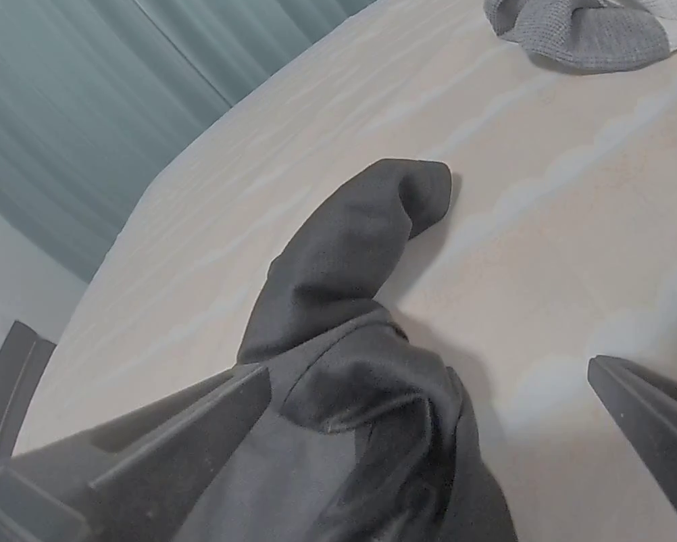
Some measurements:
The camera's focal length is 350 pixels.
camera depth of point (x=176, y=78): 126 centimetres.
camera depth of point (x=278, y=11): 107 centimetres.
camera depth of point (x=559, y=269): 11 centimetres.
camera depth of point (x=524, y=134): 15 centimetres.
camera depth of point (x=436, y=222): 16 centimetres.
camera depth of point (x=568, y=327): 10 centimetres.
